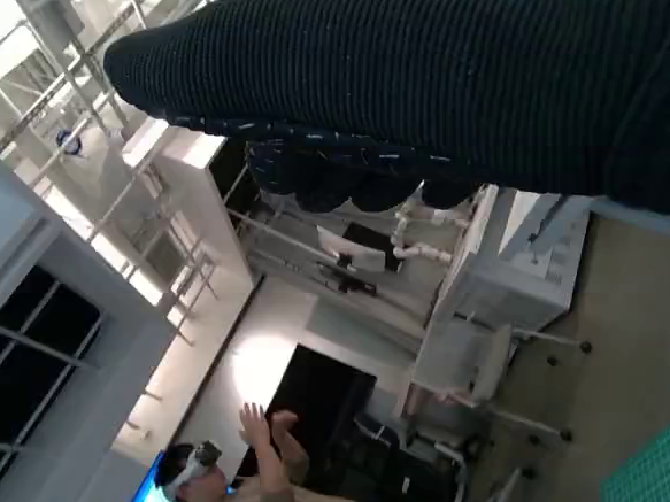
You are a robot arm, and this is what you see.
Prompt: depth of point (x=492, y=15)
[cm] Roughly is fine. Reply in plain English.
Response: Point (x=492, y=15) has a depth from the camera of 6 centimetres.

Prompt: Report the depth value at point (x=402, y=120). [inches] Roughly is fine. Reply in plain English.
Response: The range from the camera to point (x=402, y=120) is 3 inches.

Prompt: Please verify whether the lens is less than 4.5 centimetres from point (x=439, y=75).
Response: No.

